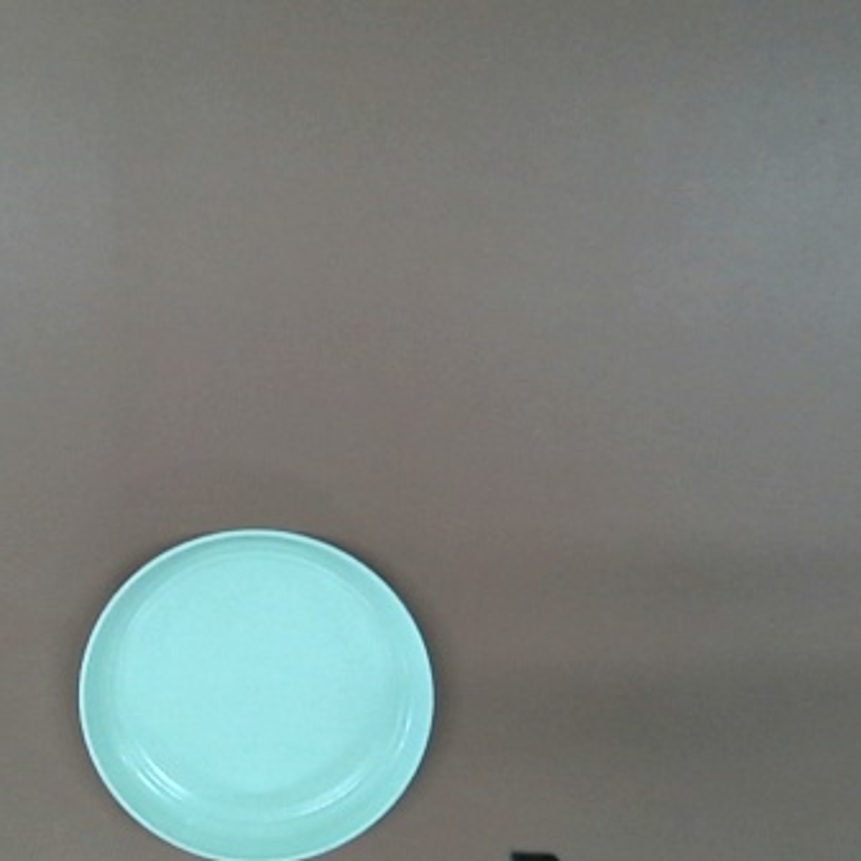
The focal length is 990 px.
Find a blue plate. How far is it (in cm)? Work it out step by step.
Position in the image: (259, 701)
Edge pixels: (134, 575), (378, 819)
Size in the image = sqrt((378 - 134)**2 + (819 - 575)**2) = 345 px
Real size ~ 20.0 cm
Depth = focal length * real size / size in the image = 990 * 20.0 / 345 = 57.4 cm
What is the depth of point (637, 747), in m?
0.58
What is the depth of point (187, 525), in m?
0.56
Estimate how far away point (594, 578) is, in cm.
56.6
